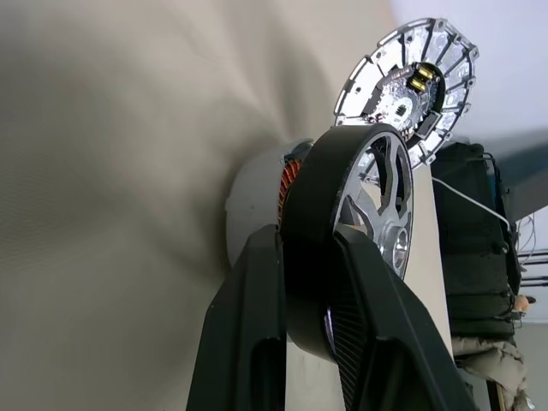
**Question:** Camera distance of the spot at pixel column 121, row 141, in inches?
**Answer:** roughly 4.2 in

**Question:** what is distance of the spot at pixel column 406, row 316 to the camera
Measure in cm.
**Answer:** roughly 6.3 cm

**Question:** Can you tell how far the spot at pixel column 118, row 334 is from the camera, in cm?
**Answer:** roughly 9.4 cm

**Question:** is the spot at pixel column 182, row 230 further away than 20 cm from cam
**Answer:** no

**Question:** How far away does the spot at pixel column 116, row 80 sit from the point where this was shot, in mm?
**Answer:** roughly 109 mm

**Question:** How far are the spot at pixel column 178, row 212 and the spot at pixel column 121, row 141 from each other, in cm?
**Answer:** roughly 3.1 cm

